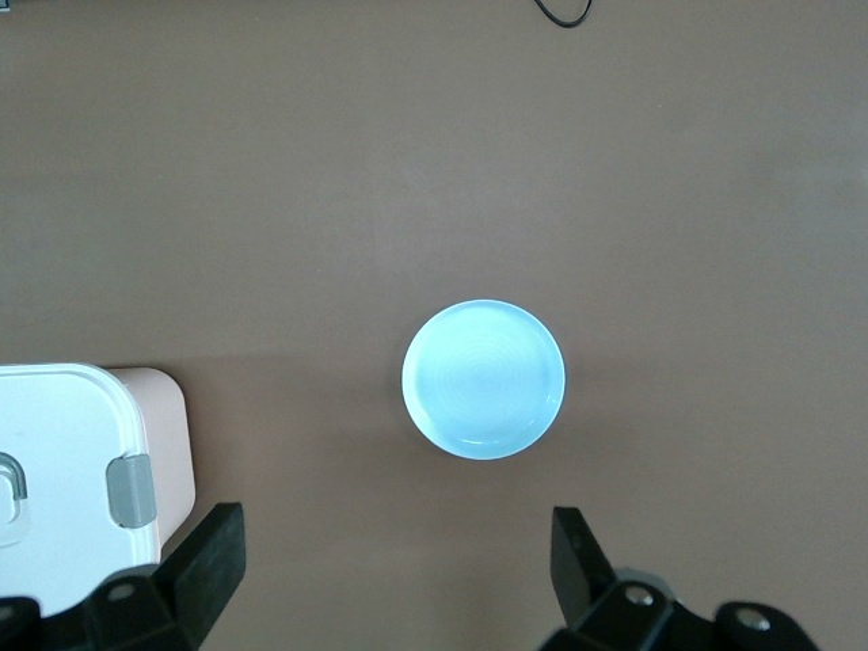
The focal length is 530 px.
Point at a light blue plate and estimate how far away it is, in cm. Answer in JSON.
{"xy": [483, 379], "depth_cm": 60.9}
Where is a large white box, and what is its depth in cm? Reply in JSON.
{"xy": [98, 491], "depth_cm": 47.1}
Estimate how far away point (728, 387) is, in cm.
60.9
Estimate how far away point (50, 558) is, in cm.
47.7
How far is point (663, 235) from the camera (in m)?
0.595
